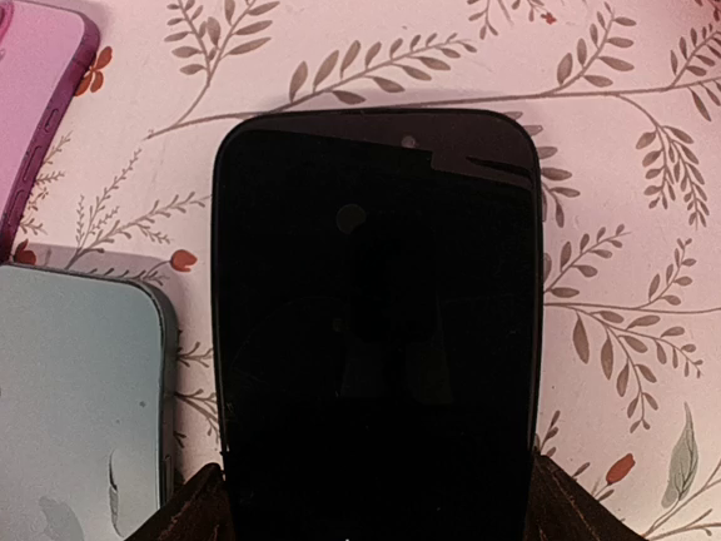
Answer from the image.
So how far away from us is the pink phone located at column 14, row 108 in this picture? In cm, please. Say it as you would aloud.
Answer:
ten centimetres
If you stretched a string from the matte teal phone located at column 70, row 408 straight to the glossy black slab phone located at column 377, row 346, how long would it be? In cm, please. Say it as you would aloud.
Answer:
eight centimetres
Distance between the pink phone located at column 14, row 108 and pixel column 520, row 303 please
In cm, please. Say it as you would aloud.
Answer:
fifteen centimetres
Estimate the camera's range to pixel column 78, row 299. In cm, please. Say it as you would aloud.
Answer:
nine centimetres
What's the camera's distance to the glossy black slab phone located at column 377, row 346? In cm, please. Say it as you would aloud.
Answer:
nine centimetres
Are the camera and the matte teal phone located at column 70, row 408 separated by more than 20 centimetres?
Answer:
no
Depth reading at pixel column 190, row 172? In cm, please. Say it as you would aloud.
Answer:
ten centimetres
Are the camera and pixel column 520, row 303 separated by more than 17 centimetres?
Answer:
no
